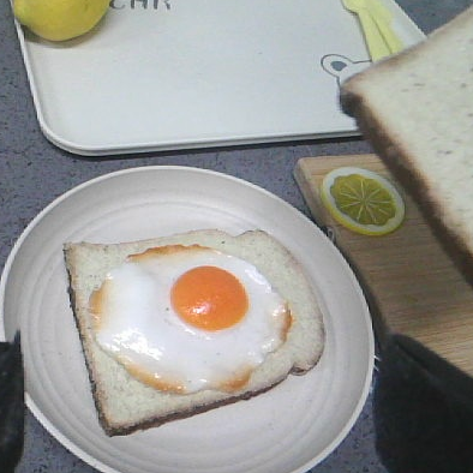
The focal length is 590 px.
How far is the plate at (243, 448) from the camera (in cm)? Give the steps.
Physical size ≈ 19.5 cm
Edges: (15, 246), (356, 417)
Apparent size = √((356 − 15)² + (417 − 246)²) = 381 px
Depth = focal length × physical size / apparent size = 590 × 19.5 / 381 = 30.2 cm
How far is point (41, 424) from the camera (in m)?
0.286
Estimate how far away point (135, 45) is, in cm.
48.7
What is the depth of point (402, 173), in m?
0.247
